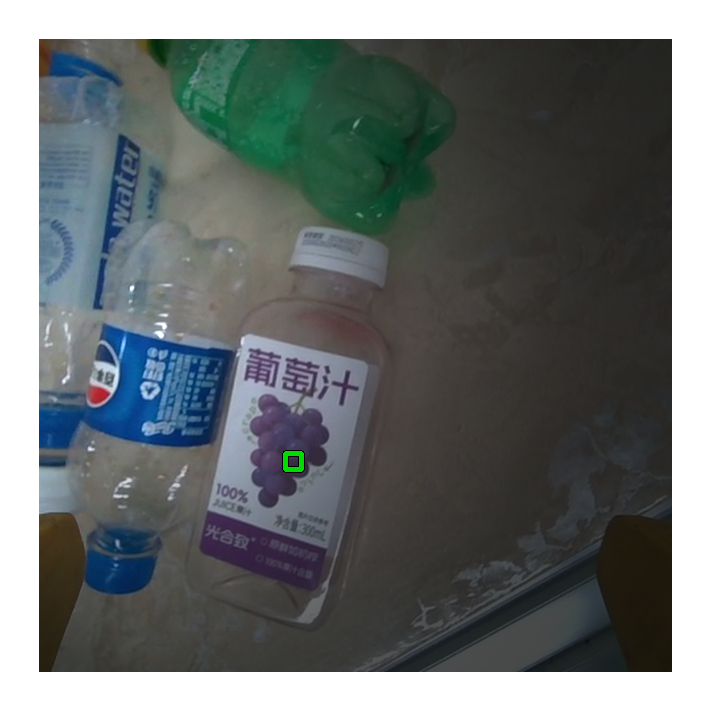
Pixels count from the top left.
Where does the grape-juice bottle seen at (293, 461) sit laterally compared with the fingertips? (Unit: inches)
left by 0.7 inches
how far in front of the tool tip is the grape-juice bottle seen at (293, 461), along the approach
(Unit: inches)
about 3.8 inches
